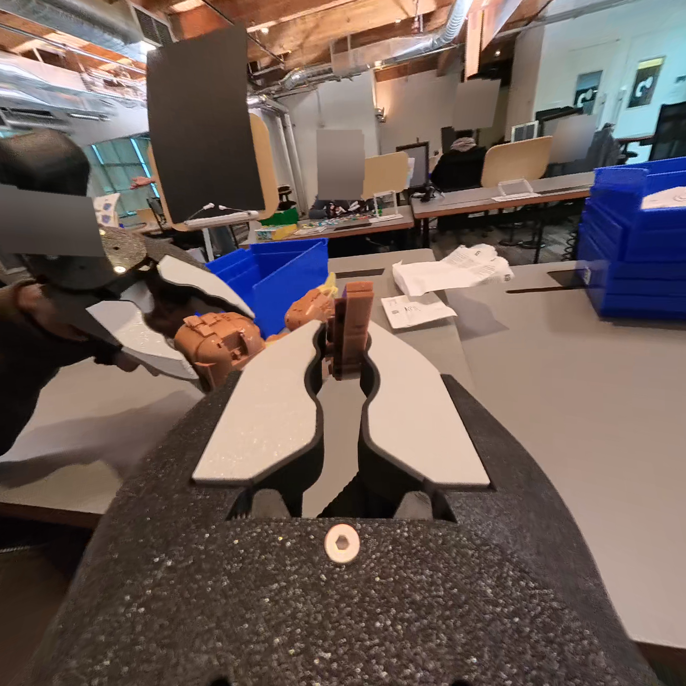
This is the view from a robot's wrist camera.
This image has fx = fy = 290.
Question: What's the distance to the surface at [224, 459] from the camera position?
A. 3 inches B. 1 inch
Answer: A

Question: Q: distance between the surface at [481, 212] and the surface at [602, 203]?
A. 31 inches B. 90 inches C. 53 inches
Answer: C

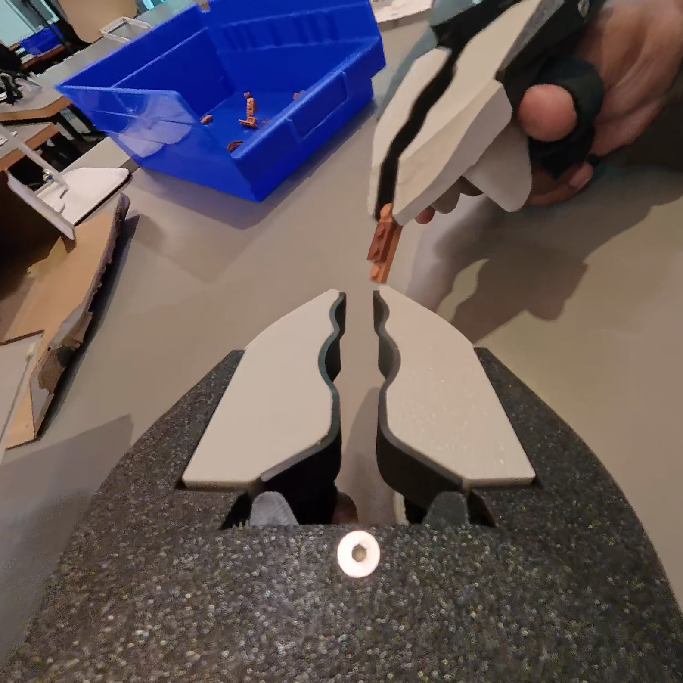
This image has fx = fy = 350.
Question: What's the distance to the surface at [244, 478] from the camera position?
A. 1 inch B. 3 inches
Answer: B

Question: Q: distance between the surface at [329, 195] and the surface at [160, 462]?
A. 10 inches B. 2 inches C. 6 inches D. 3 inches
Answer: A

